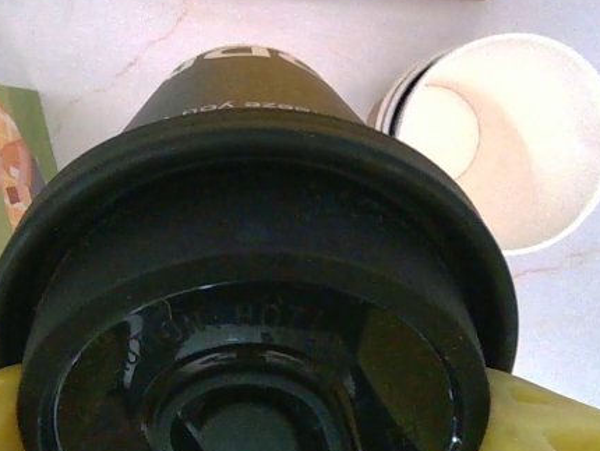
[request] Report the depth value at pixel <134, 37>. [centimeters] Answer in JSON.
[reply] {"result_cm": 32.8}
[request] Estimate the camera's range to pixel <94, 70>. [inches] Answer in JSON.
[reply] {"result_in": 13.0}
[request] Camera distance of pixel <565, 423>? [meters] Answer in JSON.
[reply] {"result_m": 0.077}
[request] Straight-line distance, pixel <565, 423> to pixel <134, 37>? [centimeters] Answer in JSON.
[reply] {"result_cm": 32.1}
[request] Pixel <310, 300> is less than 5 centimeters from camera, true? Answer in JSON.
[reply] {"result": false}
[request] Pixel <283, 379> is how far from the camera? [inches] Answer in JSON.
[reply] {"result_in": 2.9}
